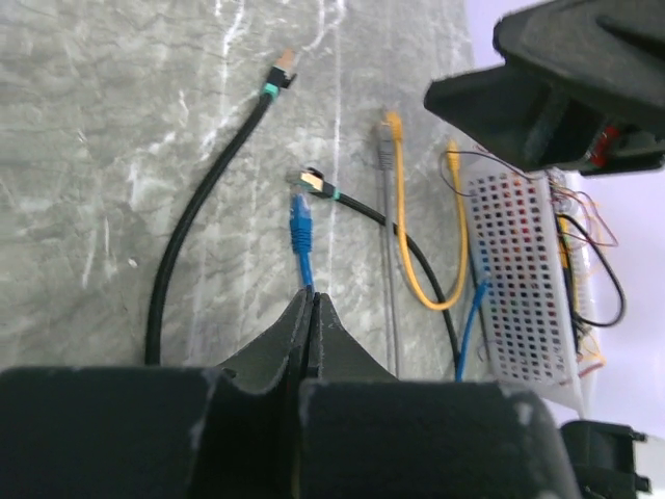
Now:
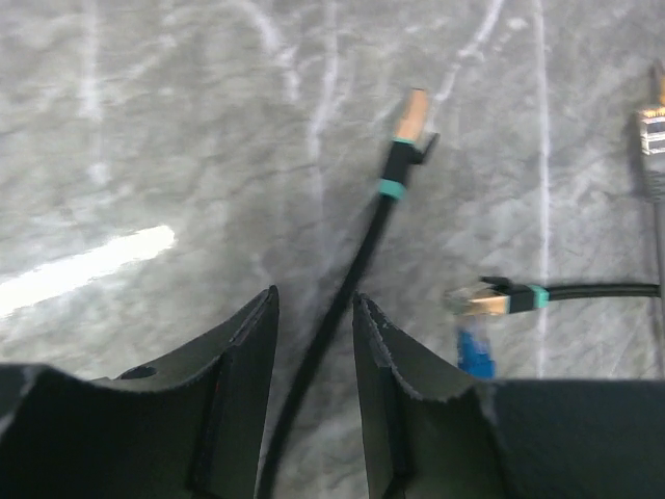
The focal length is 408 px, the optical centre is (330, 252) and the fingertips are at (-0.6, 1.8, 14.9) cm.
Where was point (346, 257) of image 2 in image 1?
[235, 123]
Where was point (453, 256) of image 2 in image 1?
[291, 154]
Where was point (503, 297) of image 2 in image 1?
[320, 180]
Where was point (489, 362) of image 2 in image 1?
[309, 219]
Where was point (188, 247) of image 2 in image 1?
[137, 61]
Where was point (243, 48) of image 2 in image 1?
out of view
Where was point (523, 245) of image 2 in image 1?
[325, 166]
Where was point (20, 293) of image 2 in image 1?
out of view
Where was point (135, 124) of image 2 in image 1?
out of view
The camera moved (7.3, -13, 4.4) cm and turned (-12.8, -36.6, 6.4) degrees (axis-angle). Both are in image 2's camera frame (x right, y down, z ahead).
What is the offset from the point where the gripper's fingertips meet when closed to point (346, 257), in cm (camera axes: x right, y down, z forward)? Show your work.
In image 1: (235, 123)
Lens distortion: small
With the camera's turn undone = (235, 123) rotated by (12.8, 36.6, -6.4) degrees = (489, -2)
Parallax in y = -2 − 257 = -259 px
Pixels from centre = -2 − 252 = -254 px
Depth = (focal length × move down − pixels from centre × move ahead) ÷ parallax = (408 × (-13) − (-254) × 4.4) ÷ (-259) = (-5304 − (-1117.6)) ÷ (-259) = -4186.4 ÷ (-259) = 16.2 cm
Right of the camera = (x − centre x) × depth ÷ focal length = (346 − 330) × 16.2 ÷ 408 = 0.6 cm
Down from the camera = (y − centre y) × depth ÷ focal length = (257 − 252) × 16.2 ÷ 408 = 0.2 cm
From the fingertips = (right, down, depth) − fingertips = (0.6, 0.2, 16.2) − (-0.6, 1.8, 14.9) = (1.2, -1.6, 1.3) cm
If I closed now, would that point be between the fingertips? no
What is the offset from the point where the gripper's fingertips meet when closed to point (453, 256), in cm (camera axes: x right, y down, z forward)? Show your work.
In image 1: (291, 154)
Lens distortion: small
With the camera's turn undone = (291, 154) rotated by (12.8, 36.6, -6.4) degrees = (566, 11)
Parallax in y = 11 − 256 = -245 px
Pixels from centre = 11 − 252 = -241 px
Depth = (focal length × move down − pixels from centre × move ahead) ÷ parallax = (408 × (-13) − (-241) × 4.4) ÷ (-245) = (-5304 − (-1060.4)) ÷ (-245) = -4243.6 ÷ (-245) = 17.3 cm
Right of the camera = (x − centre x) × depth ÷ focal length = (453 − 330) × 17.3 ÷ 408 = 5.2 cm
Down from the camera = (y − centre y) × depth ÷ focal length = (256 − 252) × 17.3 ÷ 408 = 0.2 cm
From the fingertips = (right, down, depth) − fingertips = (5.2, 0.2, 17.3) − (-0.6, 1.8, 14.9) = (5.8, -1.6, 2.4) cm
If I closed now, would that point be between the fingertips? no
